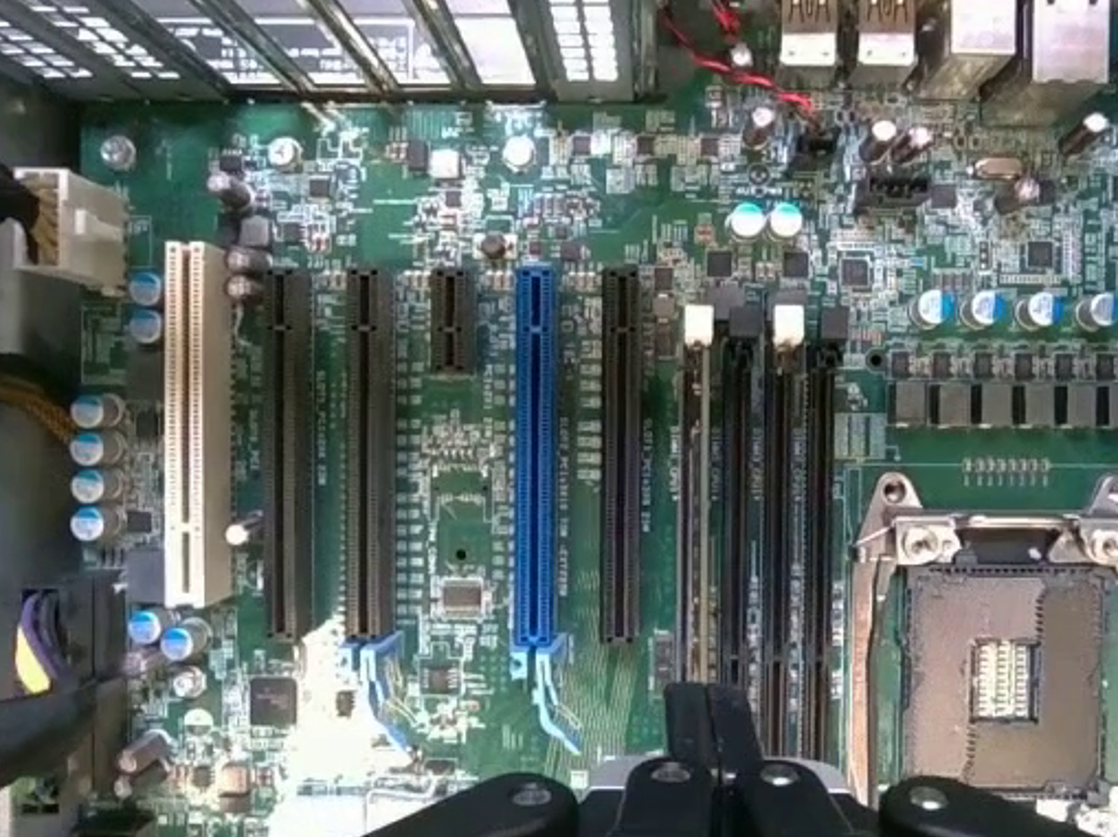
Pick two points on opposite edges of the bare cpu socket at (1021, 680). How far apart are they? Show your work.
Physical span ~ 4.8 cm
Edges: (909, 678), (1100, 683)
Apparent span = sqrt((1100 - 909)**2 + (683 - 678)**2) = 191 px
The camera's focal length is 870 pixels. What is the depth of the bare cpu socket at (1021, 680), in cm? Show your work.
Distance = focal length * physical span / apparent span = 870 * 4.8 / 191 = 21.9 cm
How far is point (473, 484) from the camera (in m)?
0.216
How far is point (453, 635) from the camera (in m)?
0.217
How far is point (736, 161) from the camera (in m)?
0.213
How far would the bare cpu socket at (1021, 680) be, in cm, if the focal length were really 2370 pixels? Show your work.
Distance = focal length * physical span / apparent span = 2370 * 4.8 / 191 = 59.6 cm
